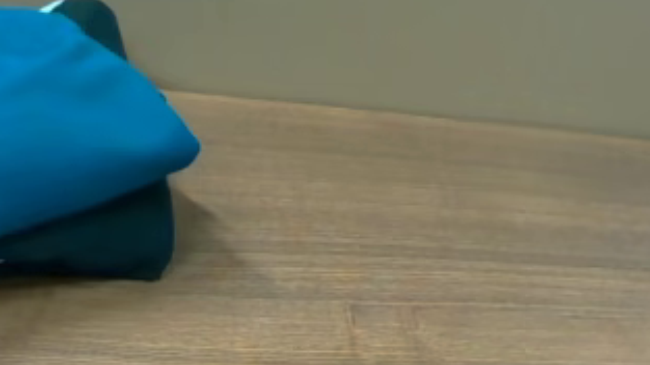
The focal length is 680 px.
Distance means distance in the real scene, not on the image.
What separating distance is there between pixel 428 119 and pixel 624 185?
0.598 ft

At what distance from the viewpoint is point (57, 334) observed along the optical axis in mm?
337

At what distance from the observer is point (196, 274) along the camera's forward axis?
1.290 ft

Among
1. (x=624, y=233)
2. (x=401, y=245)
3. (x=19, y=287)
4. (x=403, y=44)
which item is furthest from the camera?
(x=403, y=44)

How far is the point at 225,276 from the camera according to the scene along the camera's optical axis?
1.296 feet

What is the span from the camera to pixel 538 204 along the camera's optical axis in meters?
0.529

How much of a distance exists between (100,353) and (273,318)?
0.300ft

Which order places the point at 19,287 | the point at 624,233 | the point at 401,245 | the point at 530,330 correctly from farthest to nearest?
1. the point at 624,233
2. the point at 401,245
3. the point at 530,330
4. the point at 19,287

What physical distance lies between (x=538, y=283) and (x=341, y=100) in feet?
0.896

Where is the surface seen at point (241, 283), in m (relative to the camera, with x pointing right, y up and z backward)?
(-0.048, -0.059, -0.393)

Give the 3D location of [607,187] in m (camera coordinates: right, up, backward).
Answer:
(0.239, -0.004, -0.569)

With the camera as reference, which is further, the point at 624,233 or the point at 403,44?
the point at 403,44

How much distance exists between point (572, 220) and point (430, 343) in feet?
0.661

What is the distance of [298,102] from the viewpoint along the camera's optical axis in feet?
2.069

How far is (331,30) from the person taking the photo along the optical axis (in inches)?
23.47

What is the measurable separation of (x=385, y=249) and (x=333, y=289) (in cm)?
5.9

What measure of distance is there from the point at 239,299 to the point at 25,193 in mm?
130

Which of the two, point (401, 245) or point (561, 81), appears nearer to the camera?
point (401, 245)

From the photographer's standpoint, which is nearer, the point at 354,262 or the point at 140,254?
the point at 140,254

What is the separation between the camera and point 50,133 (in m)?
0.314

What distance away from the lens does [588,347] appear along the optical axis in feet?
1.274

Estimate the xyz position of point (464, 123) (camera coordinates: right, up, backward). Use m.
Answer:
(0.133, 0.057, -0.643)

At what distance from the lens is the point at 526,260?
0.456 m
